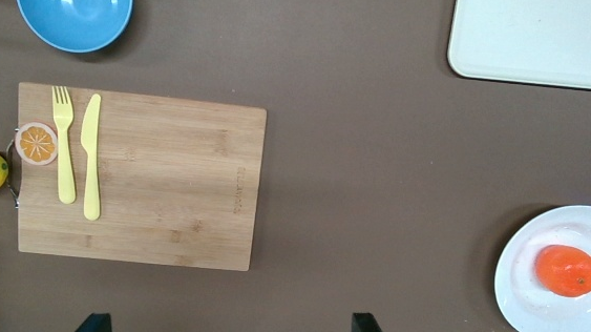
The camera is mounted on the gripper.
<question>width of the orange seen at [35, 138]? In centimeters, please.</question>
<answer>5.6 cm</answer>
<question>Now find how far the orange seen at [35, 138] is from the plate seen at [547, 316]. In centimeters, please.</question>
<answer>81.9 cm</answer>
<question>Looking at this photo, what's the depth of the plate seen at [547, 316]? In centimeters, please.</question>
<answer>64.7 cm</answer>
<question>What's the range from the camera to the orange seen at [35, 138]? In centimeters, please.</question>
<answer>54.0 cm</answer>
